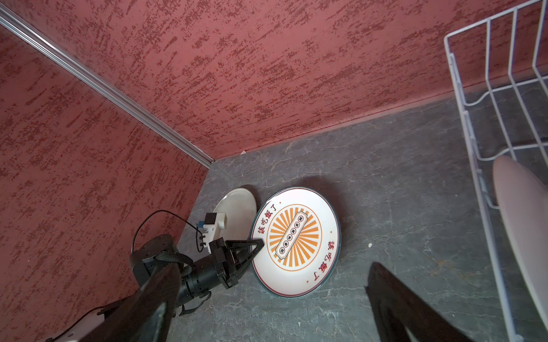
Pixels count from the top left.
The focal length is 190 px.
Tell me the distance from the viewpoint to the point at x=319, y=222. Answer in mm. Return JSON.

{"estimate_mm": 390}

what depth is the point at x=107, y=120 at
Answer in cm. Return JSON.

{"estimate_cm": 64.9}

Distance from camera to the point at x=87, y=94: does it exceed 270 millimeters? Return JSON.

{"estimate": true}

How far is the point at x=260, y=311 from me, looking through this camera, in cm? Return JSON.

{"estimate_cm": 40.0}

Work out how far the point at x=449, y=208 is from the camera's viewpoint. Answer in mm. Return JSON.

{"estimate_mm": 300}

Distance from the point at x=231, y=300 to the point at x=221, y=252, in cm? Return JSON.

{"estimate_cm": 17.3}

